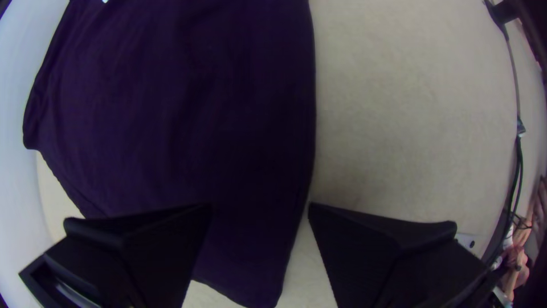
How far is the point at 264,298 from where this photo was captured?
126mm

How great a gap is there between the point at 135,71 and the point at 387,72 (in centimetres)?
18.1

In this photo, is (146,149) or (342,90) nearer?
(342,90)

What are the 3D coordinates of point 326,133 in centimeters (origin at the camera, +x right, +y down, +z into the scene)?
(3.8, -1.4, 10.8)

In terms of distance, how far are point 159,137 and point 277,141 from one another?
81mm

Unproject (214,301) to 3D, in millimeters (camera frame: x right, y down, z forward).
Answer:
(-41, 130, 140)

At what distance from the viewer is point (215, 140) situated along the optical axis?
0.387ft

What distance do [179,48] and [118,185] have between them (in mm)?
124

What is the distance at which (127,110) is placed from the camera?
0.128 metres

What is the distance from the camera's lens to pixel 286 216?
0.116 metres

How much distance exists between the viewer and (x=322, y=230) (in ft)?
0.313

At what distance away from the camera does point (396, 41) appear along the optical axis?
9.0cm

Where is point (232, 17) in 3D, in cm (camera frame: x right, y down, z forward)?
(-1.8, -9.3, 10.5)

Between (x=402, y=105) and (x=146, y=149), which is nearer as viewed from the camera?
(x=402, y=105)

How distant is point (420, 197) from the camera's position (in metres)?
0.100

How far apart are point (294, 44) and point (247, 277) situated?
160 millimetres

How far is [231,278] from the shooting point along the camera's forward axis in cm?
12.7

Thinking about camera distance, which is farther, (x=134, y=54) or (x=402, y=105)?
(x=134, y=54)

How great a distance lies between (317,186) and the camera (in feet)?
0.368

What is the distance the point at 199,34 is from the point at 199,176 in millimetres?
97

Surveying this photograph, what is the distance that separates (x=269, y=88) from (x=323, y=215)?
7.6 cm
